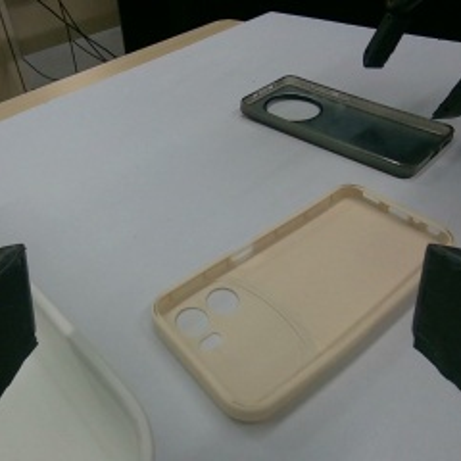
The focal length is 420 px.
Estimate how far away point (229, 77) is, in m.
0.46
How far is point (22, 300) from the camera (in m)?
0.09
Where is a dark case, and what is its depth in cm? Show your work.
Location: (348, 123)
Endpoints: (252, 94), (434, 154)
Size in the image = √((434 − 252)² + (154 − 94)²) = 192 px
Physical size ≈ 17.0 cm
Depth = focal length × physical size ÷ size in the image = 420 × 17.0 ÷ 192 = 37.2 cm
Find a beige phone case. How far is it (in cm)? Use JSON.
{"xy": [302, 296], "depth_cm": 22.0}
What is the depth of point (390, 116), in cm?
36.0
